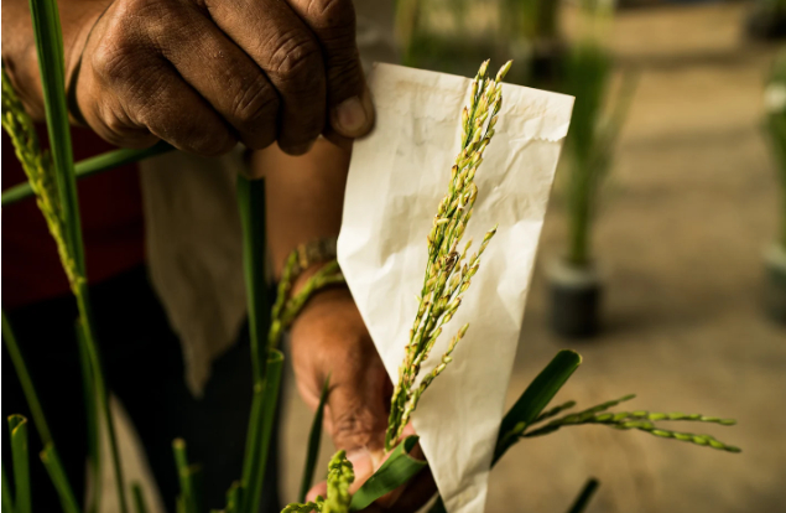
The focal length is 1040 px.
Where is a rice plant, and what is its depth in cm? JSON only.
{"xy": [448, 250], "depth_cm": 43.9}
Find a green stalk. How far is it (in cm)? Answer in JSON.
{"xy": [255, 268], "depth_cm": 53.3}
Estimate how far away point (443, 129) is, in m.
0.48
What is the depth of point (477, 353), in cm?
48.3
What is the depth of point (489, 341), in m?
0.48
